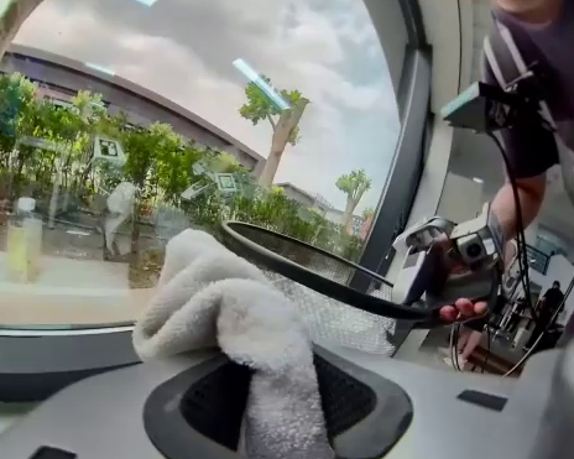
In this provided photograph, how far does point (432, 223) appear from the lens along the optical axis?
0.218 m

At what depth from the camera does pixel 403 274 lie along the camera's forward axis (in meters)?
0.192

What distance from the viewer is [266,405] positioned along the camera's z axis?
0.056 m

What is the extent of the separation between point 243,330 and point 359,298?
0.305 feet

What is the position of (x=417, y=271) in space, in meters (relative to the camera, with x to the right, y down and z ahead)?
(0.143, 0.042, 0.179)

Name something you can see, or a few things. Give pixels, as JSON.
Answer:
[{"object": "bottle", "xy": [22, 241]}, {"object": "cloth", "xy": [233, 323]}]

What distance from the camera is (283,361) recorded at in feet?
0.199

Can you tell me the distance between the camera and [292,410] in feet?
0.181

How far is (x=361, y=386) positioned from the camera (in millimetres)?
50

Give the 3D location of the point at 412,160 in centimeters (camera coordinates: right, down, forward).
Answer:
(77.0, -44.0, 103.1)

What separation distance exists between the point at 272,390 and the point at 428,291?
21.0 centimetres

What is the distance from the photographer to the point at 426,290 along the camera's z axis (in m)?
0.179

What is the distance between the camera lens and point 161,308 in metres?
0.072
